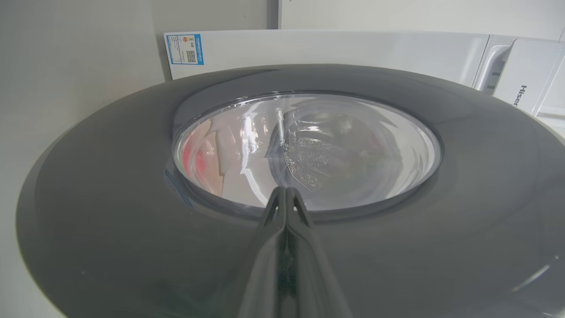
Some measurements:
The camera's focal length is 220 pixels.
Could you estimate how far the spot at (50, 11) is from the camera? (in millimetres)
about 299 millimetres
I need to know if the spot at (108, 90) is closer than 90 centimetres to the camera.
yes
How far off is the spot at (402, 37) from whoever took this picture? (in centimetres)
about 32.0 centimetres
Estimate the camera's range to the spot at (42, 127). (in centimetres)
about 31.9 centimetres
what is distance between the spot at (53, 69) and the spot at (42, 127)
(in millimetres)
about 95 millimetres
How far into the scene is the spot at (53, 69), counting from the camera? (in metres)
about 0.318 metres
